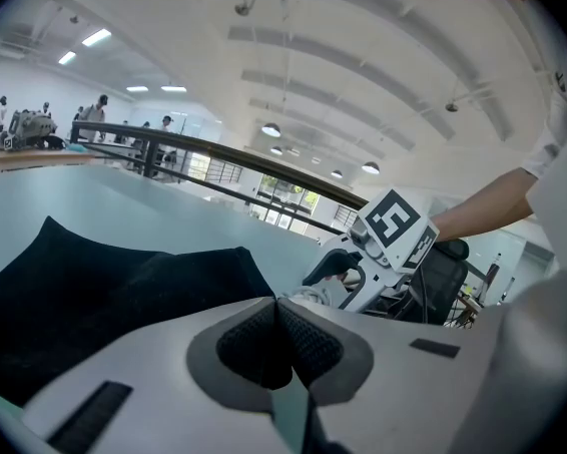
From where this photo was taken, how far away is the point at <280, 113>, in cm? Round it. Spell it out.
Four hundred eighty-three centimetres.
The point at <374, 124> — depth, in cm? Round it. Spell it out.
Three hundred seventy-seven centimetres.
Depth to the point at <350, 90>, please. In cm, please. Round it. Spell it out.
Two hundred ninety centimetres.
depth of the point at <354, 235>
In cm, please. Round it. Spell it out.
Twenty centimetres.
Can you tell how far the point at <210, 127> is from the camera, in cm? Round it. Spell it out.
Four hundred fifty-four centimetres.
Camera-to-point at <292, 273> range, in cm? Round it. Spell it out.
Thirty-six centimetres.
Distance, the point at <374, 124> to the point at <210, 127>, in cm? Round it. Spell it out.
Five hundred fifty-four centimetres.
